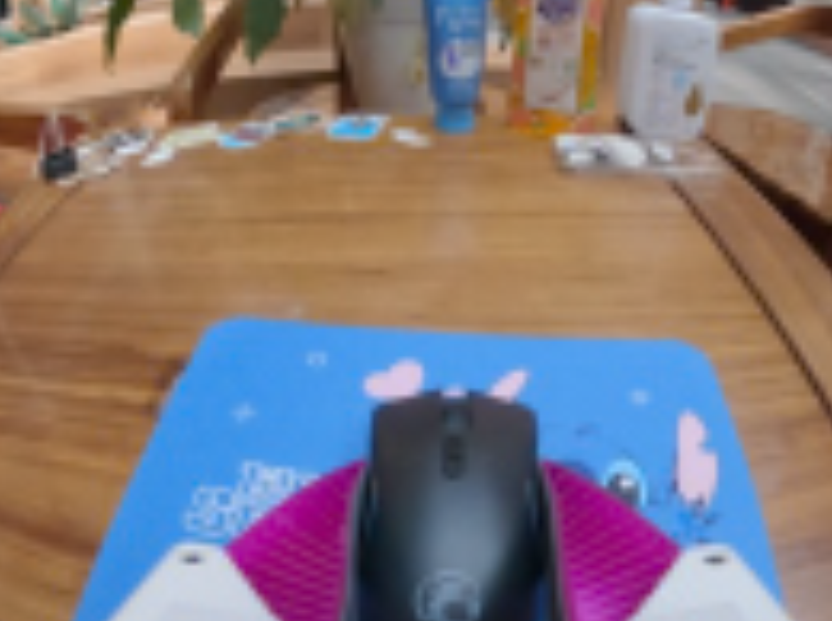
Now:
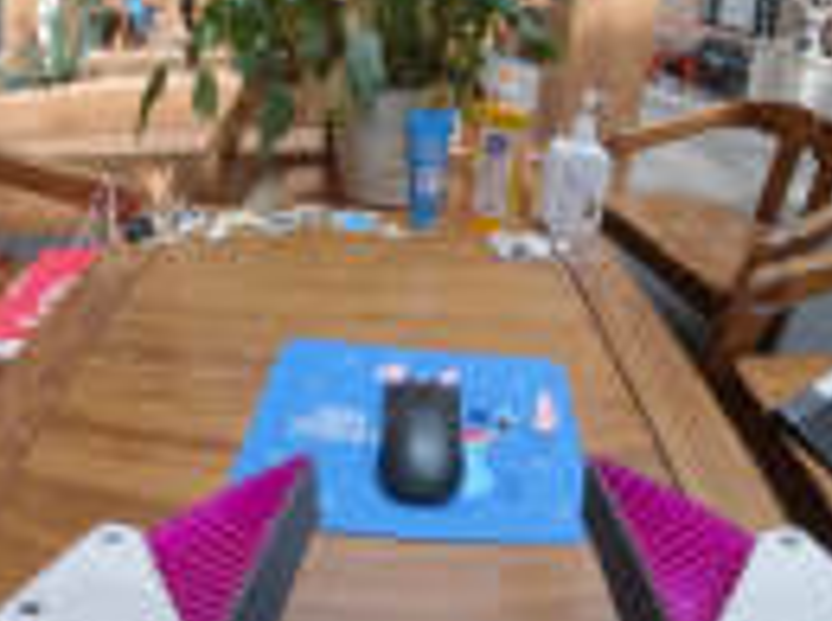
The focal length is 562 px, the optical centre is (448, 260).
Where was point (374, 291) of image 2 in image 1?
[375, 227]
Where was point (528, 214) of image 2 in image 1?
[605, 109]
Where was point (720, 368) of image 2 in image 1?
out of view
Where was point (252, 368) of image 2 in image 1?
[152, 378]
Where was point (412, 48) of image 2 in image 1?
out of view
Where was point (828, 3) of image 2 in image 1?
out of view
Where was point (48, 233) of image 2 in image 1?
hidden
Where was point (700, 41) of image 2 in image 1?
out of view
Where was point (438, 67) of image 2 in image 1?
out of view
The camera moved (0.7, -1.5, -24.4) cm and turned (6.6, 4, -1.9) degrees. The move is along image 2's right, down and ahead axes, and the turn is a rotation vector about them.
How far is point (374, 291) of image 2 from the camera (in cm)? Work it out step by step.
In image 1: (375, 227)
Lens distortion: small
Without the rotation = (375, 227) rotated by (-6.6, -4, 1.9) degrees = (335, 289)
Disparity in x = 335 - 374 = -39 px
Pixels from centre = 335 - 448 = -113 px
Depth = (focal length * move right - pixels from centre * move ahead) / disparity = (562 * 0.7 - (-113) * (-24.4)) / (-39) = (393.4 - 2757.2) / (-39) = -2363.8 / (-39) = 60.6 cm
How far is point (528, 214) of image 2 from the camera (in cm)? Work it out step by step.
In image 1: (605, 109)
Lens distortion: too large to triangulate
Depth ≈ 79.6 cm
